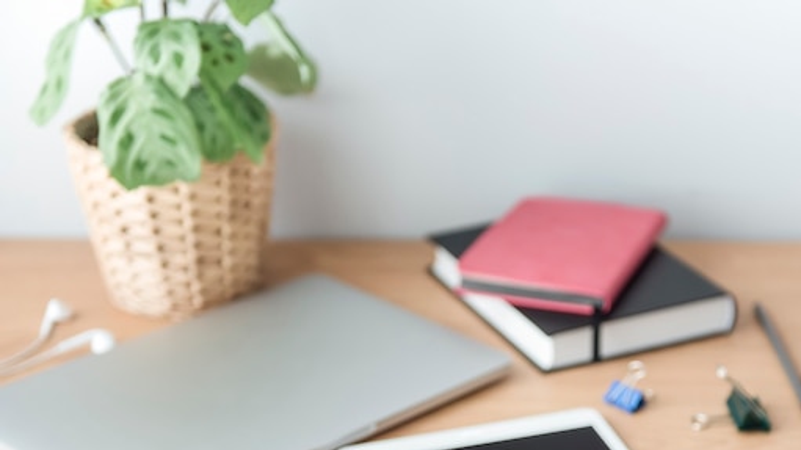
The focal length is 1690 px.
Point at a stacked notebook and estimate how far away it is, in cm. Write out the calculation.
Location: (590, 300)
Endpoints: (433, 268), (734, 309)
Apparent size = sqrt((734 - 433)^2 + (309 - 268)^2) = 304 px
Real size ≈ 21.0 cm
Distance from the camera = focal length * real size / apparent size = 1690 * 21.0 / 304 = 116.7 cm
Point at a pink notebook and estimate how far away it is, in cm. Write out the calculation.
Location: (561, 253)
Endpoints: (460, 270), (659, 235)
Apparent size = sqrt((659 - 460)^2 + (270 - 235)^2) = 202 px
Real size ≈ 14.2 cm
Distance from the camera = focal length * real size / apparent size = 1690 * 14.2 / 202 = 118.8 cm
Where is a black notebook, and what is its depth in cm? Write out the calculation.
Location: (608, 336)
Endpoints: (433, 273), (734, 320)
Apparent size = sqrt((734 - 433)^2 + (320 - 273)^2) = 305 px
Real size ≈ 21.0 cm
Distance from the camera = focal length * real size / apparent size = 1690 * 21.0 / 305 = 116.4 cm
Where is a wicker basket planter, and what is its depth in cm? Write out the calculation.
Location: (174, 229)
Endpoints: (82, 204), (262, 253)
Apparent size = sqrt((262 - 82)^2 + (253 - 204)^2) = 187 px
Real size ≈ 12.8 cm
Distance from the camera = focal length * real size / apparent size = 1690 * 12.8 / 187 = 115.7 cm
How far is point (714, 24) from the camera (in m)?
1.25
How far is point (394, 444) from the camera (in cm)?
104.8
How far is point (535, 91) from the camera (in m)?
1.28
